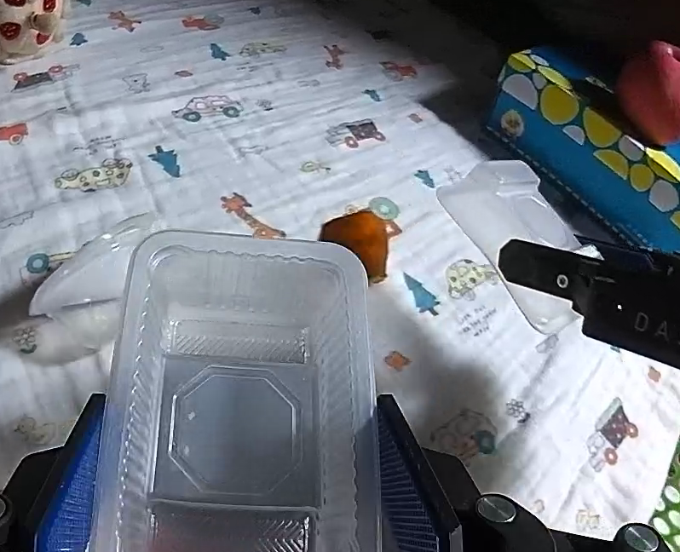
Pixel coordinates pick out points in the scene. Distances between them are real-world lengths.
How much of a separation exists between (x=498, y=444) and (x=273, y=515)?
18.4cm

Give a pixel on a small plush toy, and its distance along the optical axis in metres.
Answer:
(22, 12), 0.304 metres

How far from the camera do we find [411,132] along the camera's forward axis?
42.6 centimetres

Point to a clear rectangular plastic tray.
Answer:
[239,319]

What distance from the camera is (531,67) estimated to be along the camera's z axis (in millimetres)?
400

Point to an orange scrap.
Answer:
[359, 246]

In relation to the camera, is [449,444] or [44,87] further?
[44,87]

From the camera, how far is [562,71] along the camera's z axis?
0.421 m

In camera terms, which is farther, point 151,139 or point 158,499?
point 151,139

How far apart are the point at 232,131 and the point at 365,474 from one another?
302 millimetres

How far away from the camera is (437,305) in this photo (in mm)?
309

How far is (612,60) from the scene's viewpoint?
485mm

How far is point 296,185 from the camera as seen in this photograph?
1.114ft

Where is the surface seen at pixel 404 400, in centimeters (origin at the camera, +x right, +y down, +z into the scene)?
(3.4, 6.3, 26.0)

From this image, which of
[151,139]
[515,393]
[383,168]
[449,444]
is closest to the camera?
[449,444]

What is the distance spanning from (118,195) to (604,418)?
326 millimetres

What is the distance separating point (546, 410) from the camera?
28.0 centimetres

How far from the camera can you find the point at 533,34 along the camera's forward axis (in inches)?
25.86

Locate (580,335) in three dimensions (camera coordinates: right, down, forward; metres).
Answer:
(0.164, 0.039, 0.328)

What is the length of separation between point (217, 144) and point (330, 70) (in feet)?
0.552
